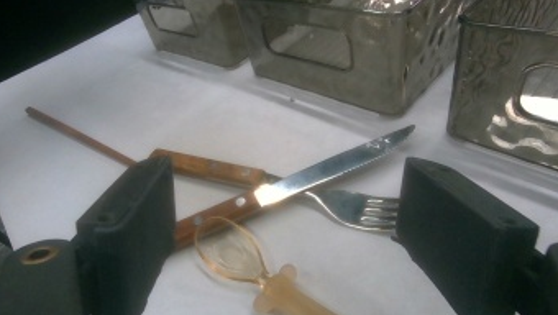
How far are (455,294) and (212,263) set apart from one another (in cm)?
14.0

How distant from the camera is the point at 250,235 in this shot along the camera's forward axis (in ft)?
0.67

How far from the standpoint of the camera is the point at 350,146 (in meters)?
0.24

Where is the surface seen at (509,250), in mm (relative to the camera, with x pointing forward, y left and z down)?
(70, -43, 17)

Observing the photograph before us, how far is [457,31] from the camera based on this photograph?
26.9 centimetres

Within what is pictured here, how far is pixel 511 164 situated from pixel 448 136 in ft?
0.12

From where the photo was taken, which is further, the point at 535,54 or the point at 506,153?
the point at 506,153

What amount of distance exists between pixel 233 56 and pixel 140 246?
0.991ft

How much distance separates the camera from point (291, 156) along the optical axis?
24.9 cm

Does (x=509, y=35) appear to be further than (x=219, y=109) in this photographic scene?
No

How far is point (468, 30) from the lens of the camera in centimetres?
18.4

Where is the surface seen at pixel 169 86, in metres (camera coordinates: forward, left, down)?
(0.360, 0.113, -0.074)

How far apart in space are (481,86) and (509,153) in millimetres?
44

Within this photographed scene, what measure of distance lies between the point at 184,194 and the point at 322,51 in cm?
15.0

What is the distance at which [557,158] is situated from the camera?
0.634 ft

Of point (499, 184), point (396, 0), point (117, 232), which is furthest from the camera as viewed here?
point (396, 0)

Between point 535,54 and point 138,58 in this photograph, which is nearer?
point 535,54

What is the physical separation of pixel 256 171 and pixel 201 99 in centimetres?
13.0

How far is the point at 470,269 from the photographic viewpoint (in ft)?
0.25

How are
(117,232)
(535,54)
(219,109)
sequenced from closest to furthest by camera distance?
1. (117,232)
2. (535,54)
3. (219,109)

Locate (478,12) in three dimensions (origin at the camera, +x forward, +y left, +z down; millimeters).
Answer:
(194, -105, -77)

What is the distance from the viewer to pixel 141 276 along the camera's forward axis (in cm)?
7.3

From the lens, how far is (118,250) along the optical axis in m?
0.06
